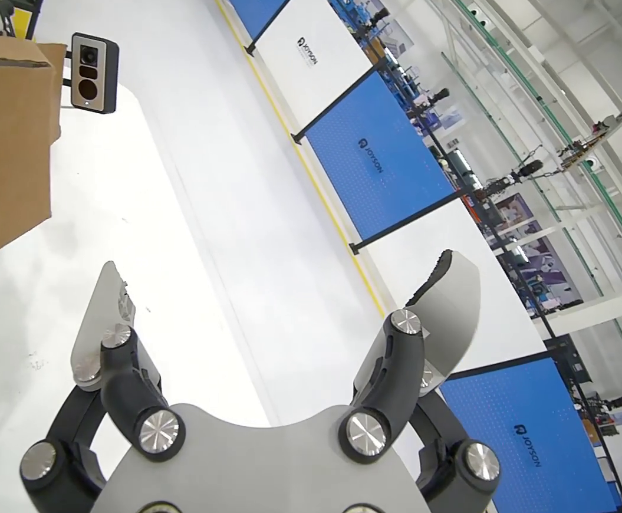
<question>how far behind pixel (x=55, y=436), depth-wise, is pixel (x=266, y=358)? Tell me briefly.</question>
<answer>Roughly 1.41 meters.</answer>
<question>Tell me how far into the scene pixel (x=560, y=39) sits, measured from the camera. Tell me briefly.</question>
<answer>Its depth is about 3.73 meters.</answer>
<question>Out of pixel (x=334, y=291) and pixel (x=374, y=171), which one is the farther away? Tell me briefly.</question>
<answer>That would be pixel (x=374, y=171).</answer>
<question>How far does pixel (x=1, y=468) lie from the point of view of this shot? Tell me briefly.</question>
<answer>0.26 meters.</answer>
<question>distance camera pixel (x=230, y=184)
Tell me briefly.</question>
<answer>Pixel (x=230, y=184) sits about 1.83 meters away.</answer>
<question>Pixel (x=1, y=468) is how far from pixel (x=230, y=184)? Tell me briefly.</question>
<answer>It comes to 1.73 meters.</answer>
